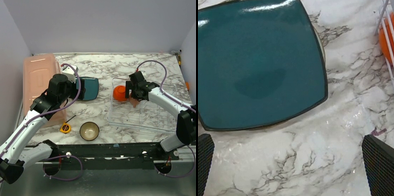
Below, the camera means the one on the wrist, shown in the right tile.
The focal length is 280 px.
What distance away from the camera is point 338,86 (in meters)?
0.423

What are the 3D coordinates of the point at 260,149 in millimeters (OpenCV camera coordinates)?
(-50, 73, 389)

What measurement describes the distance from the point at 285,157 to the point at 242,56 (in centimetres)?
15.2

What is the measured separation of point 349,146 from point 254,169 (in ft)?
0.457

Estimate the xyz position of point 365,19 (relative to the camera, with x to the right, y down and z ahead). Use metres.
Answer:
(0.114, -0.129, 0.456)

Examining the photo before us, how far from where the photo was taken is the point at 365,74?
0.432 m

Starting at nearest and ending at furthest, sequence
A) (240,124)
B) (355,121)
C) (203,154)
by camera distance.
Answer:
1. (203,154)
2. (240,124)
3. (355,121)

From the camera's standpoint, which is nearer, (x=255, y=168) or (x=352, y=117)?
(x=255, y=168)

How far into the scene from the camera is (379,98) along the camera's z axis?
0.424m

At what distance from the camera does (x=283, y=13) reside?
39.8 centimetres

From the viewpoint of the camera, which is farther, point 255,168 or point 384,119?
point 384,119

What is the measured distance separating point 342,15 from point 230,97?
0.227 metres

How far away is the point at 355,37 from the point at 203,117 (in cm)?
26.3

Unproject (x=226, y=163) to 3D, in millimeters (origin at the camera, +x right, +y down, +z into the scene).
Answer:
(-96, 91, 380)

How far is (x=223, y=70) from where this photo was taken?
37.6 centimetres

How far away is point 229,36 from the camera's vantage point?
38.7cm

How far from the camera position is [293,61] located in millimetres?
387

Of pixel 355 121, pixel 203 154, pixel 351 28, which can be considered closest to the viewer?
pixel 203 154

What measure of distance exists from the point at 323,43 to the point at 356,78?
75 millimetres

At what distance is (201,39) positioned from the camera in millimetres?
380

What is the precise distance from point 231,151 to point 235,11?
0.196 meters

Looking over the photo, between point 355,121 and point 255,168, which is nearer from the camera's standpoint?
point 255,168

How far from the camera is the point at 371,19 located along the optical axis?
0.457 metres
